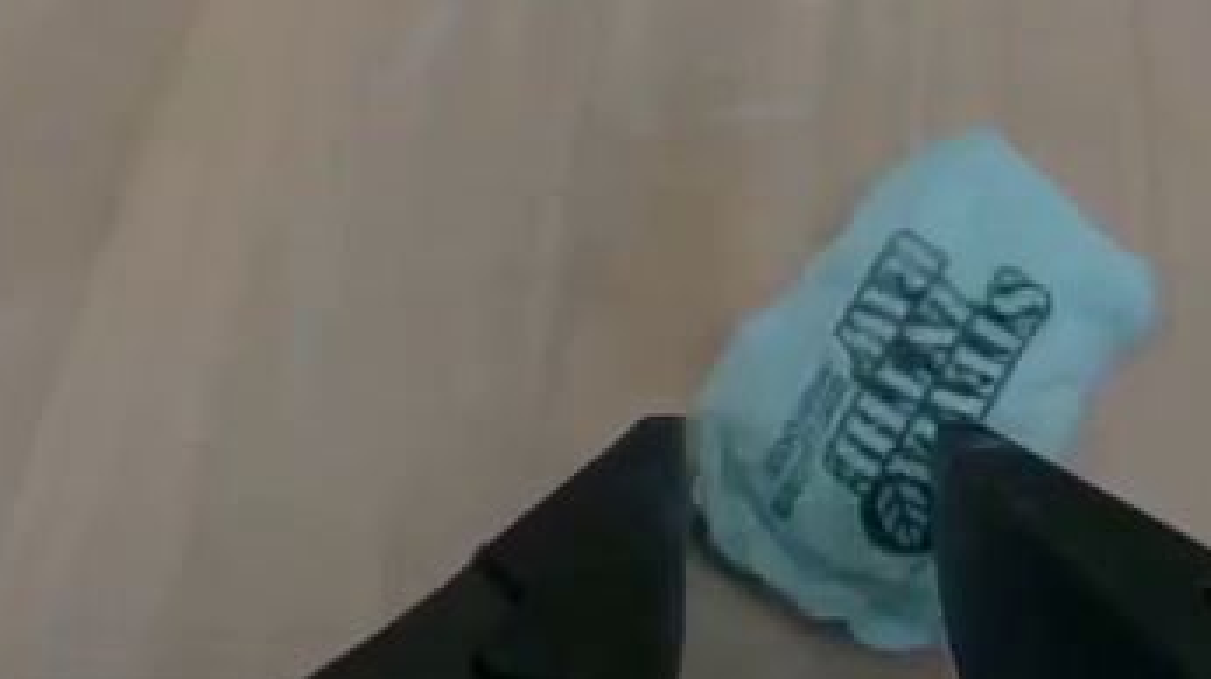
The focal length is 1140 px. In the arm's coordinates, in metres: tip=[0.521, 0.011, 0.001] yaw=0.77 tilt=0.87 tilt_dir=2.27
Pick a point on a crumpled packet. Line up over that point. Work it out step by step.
Crumpled packet: at (771, 554)
Going straight down, the gripper lands at: (798, 465)
Gap right in the picture ≈ -0.003 m
Gap up in the picture ≈ -0.009 m
Picture right, in the arm's axes = (cos(yaw), sin(yaw)) = (cos(0.77), sin(0.77)) = (0.718, 0.696)
Picture up, in the arm's axes = (-sin(yaw), cos(yaw)) = (-0.696, 0.718)
Move = gap right * picture right + gap up * picture up = -0.003 * (0.718, 0.696) + (-0.009) * (-0.696, 0.718) = (0.004, -0.009) m
Goal = tip + move = (0.521, 0.011) + (0.004, -0.009) = (0.525, 0.002) m
Distance to move = sqrt(0.004^2 + (-0.009)^2) = 0.010 m
Lined up before the move (within 0.02 m)? 0.010 < 0.02, so yes
